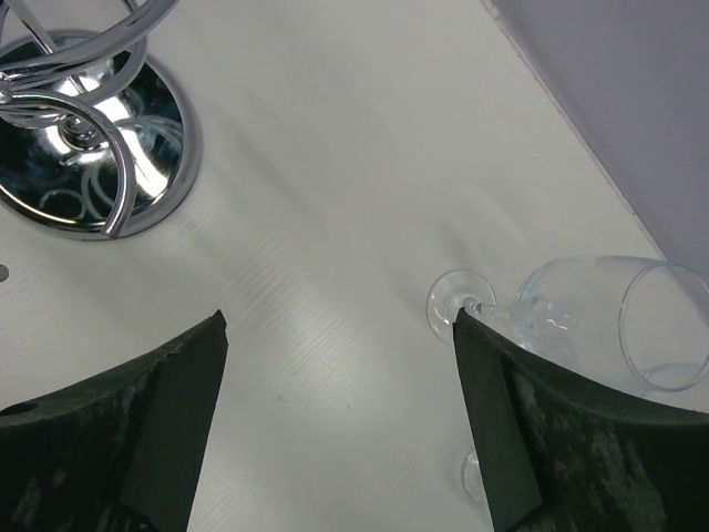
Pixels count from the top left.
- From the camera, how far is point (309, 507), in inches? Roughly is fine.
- I'd say 14 inches.
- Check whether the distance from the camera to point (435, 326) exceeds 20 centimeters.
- Yes.
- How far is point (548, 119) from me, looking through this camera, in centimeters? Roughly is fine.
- About 43 centimeters.
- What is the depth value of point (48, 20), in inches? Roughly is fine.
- About 12 inches from the camera.
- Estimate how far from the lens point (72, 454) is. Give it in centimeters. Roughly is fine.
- I'd estimate 7 centimeters.
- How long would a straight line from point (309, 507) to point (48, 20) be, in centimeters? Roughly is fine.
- Best guess: 42 centimeters.
